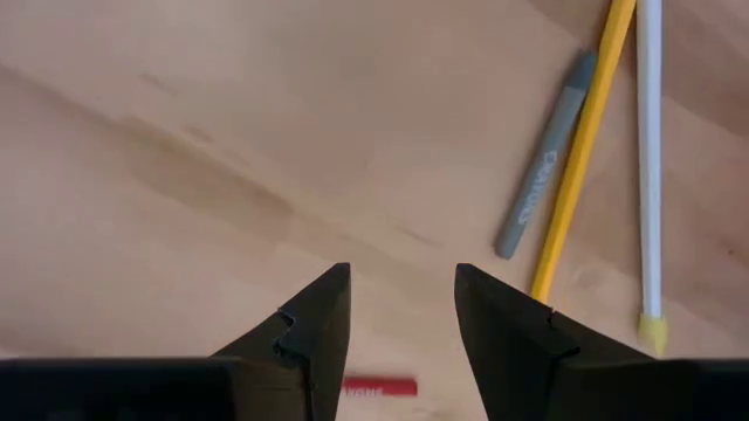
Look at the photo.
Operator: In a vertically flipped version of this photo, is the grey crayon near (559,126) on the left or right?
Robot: right
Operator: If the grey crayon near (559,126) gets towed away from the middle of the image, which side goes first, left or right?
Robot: right
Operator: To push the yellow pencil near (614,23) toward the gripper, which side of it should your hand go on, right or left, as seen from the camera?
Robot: right
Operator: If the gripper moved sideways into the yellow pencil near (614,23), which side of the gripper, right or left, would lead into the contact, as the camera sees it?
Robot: right
